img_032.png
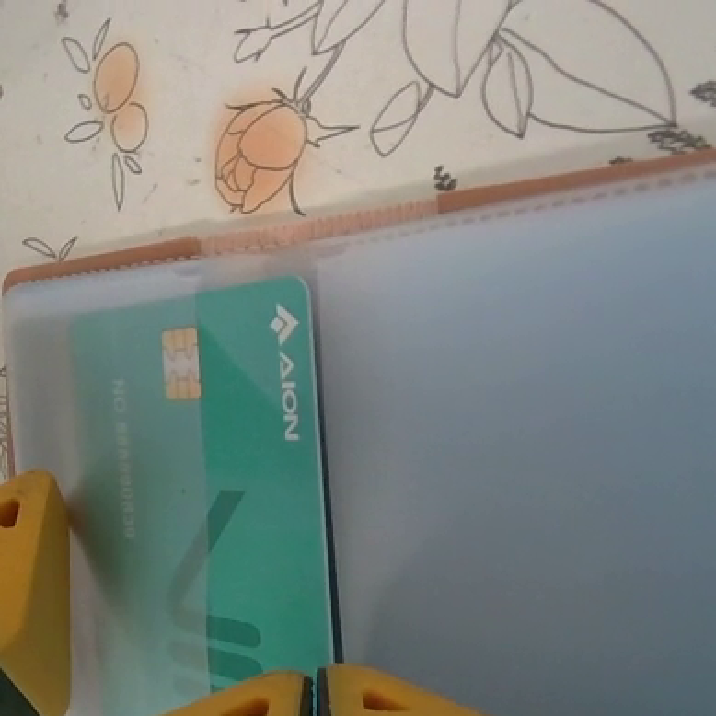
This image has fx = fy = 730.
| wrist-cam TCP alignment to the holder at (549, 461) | 0.03 m right / 0.03 m up |
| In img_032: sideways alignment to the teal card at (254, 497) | 0.01 m left |
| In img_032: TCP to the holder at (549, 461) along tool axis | 0.01 m |
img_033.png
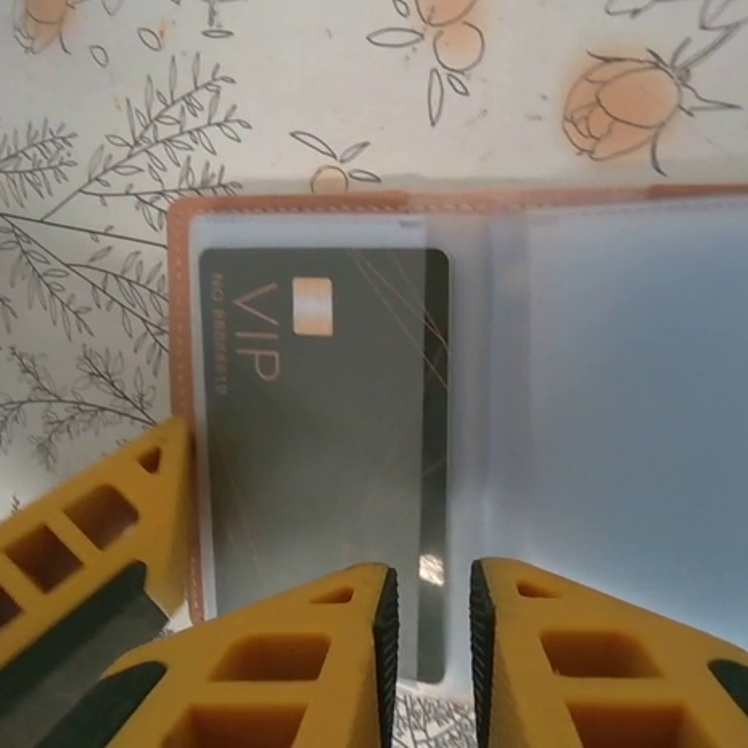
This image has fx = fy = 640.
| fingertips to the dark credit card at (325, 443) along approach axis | 0.04 m |
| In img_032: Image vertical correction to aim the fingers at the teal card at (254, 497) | Up |
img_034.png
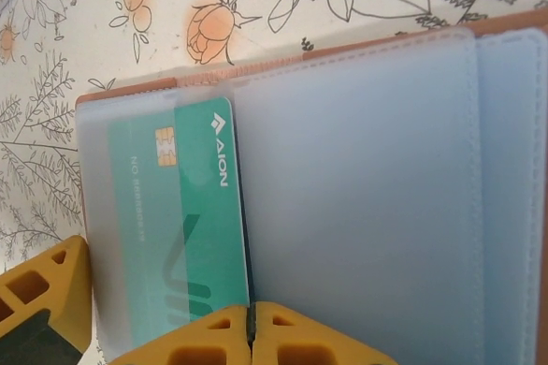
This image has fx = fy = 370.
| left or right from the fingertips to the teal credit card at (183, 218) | Left |
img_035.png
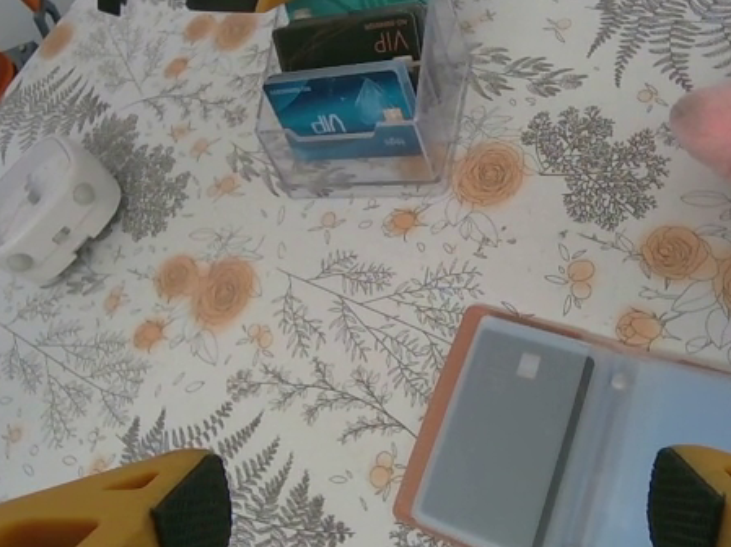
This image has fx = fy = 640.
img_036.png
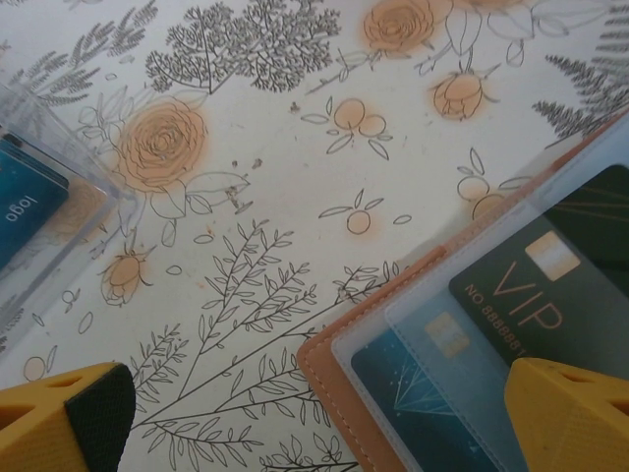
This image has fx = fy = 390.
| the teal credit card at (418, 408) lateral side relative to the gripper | Right |
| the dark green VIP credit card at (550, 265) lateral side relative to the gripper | Right |
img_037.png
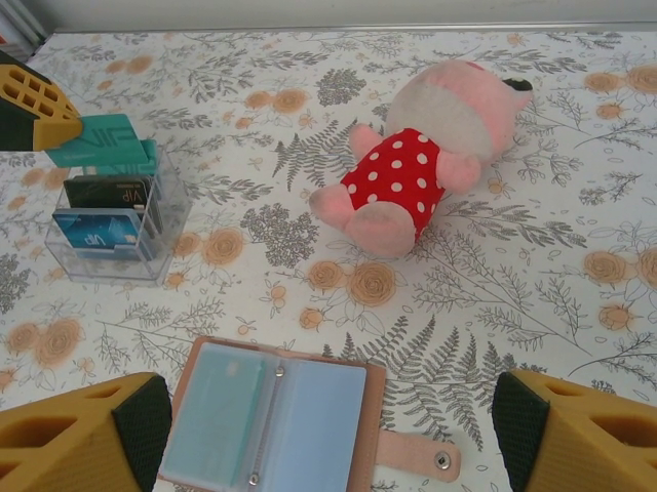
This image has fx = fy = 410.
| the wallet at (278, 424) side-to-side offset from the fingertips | 0.04 m left |
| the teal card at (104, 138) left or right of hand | Left |
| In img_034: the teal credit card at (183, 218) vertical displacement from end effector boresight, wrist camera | 0.02 m up |
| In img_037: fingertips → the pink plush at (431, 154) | 0.25 m |
